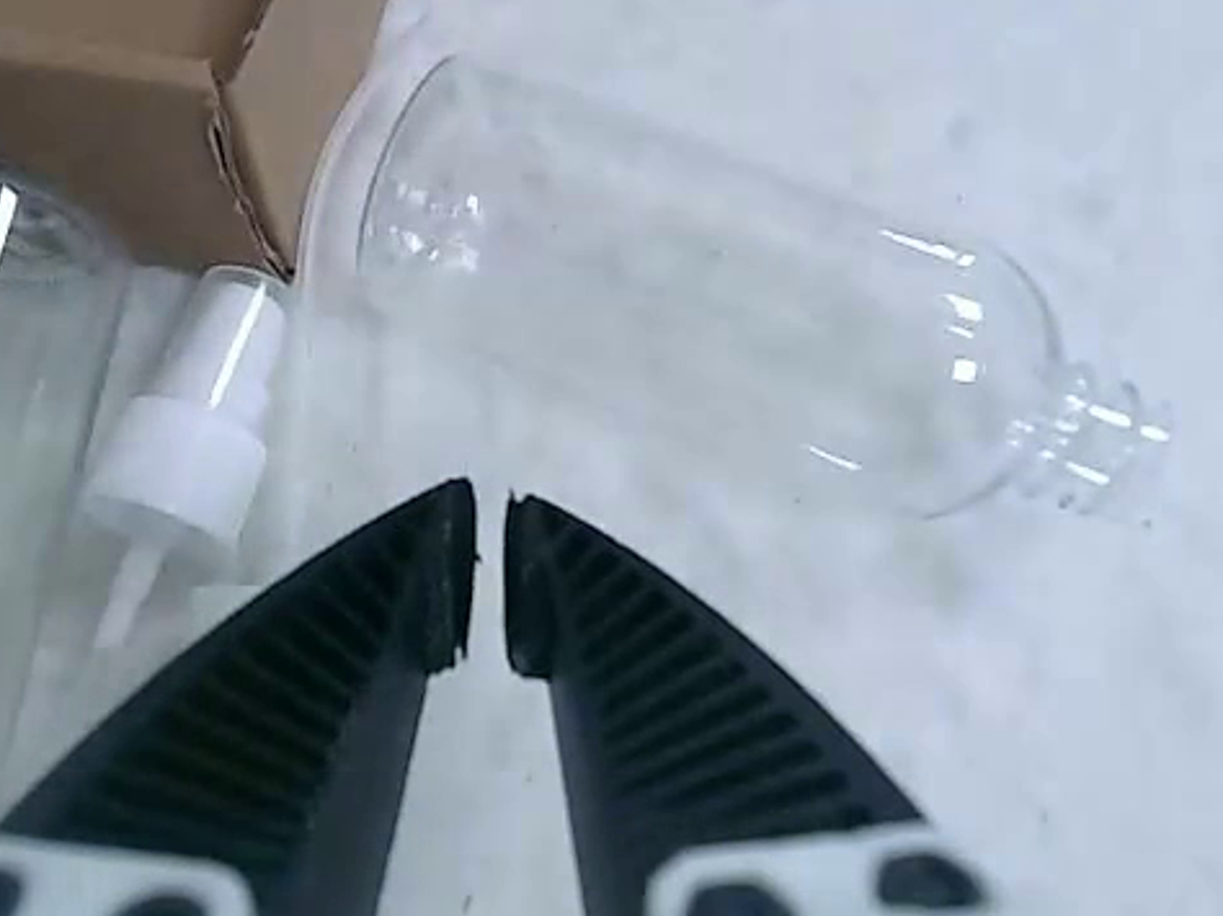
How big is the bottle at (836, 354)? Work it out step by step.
Physical size ≈ 13.3 cm
Opposite edges: (371, 184), (1134, 463)
Apparent size = √((1134 − 371)² + (463 − 184)²) = 812 px
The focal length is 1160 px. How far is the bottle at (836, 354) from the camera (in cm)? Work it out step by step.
Distance = focal length × physical size / apparent size = 1160 × 13.3 / 812 = 19.0 cm
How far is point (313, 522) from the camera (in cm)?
17.7
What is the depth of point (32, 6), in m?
0.232
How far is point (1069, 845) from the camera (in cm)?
16.0
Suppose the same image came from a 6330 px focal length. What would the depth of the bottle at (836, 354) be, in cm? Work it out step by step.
Distance = focal length × physical size / apparent size = 6330 × 13.3 / 812 = 103.7 cm
